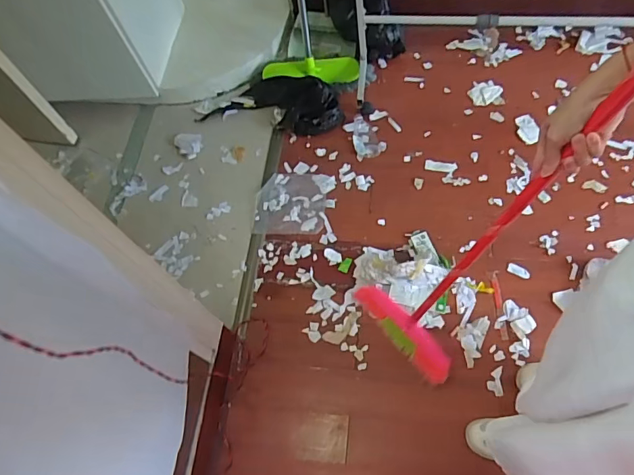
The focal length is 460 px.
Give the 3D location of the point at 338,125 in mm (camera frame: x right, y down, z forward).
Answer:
(79, -379, 1578)

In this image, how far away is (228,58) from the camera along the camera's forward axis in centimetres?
183.0

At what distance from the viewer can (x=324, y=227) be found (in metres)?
1.46

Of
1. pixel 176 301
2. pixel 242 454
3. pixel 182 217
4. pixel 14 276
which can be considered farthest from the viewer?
pixel 182 217

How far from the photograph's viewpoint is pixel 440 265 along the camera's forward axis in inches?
52.80

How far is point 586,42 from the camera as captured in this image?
165.6cm

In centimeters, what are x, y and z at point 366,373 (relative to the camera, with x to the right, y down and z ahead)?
(14.2, 38.5, 125.1)

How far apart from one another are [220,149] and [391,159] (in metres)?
0.60

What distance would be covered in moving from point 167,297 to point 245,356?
44.9 cm

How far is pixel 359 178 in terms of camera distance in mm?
1522

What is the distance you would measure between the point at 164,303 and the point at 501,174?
111.8cm

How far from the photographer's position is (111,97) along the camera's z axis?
1.71 meters

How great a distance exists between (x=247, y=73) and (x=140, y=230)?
0.70 m

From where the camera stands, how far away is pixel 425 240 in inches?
54.62

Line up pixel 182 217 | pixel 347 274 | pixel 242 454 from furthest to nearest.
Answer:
1. pixel 182 217
2. pixel 347 274
3. pixel 242 454

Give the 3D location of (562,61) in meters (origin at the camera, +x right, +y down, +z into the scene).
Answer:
(0.900, -0.642, 1.655)

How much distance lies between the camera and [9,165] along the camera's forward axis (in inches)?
22.28

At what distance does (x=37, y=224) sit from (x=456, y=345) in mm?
1043

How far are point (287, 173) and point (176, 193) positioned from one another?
14.85 inches

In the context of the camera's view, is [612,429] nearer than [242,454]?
Yes

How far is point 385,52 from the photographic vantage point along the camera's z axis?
1.69 m

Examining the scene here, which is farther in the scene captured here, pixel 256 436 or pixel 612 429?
pixel 256 436

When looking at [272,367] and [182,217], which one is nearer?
[272,367]
